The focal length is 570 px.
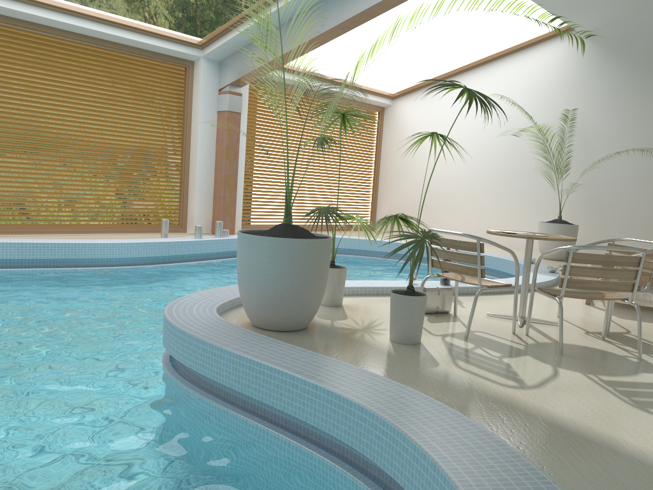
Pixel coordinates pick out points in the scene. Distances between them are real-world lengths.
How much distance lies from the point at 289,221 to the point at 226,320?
2.61 ft

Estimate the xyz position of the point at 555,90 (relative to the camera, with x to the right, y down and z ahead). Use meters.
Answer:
(4.39, -2.97, 10.85)

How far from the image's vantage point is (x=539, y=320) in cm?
464

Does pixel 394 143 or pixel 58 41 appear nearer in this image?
pixel 58 41

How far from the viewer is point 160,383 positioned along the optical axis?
11.2 feet

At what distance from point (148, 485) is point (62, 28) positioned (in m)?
7.87

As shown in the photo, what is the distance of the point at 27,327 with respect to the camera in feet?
14.4

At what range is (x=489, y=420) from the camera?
8.29 feet

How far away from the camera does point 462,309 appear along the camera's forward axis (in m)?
5.01

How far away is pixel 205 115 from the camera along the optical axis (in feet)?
32.4

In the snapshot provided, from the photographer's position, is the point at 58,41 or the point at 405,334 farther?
the point at 58,41

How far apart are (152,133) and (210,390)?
290 inches

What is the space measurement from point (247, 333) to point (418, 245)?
1.15 metres

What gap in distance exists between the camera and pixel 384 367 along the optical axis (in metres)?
3.19

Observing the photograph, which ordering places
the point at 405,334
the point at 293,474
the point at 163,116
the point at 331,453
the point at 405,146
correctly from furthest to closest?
the point at 405,146, the point at 163,116, the point at 405,334, the point at 331,453, the point at 293,474

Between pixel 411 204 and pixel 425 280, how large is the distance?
8.97m

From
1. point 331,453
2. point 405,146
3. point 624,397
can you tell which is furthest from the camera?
point 405,146

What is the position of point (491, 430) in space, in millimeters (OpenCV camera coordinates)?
(709, 794, 2424)

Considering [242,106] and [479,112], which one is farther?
[479,112]

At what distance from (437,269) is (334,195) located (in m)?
4.30

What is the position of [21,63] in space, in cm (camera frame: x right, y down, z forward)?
(-438, -260, 812)

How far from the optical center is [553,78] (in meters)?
10.9

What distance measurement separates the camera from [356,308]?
15.5 ft
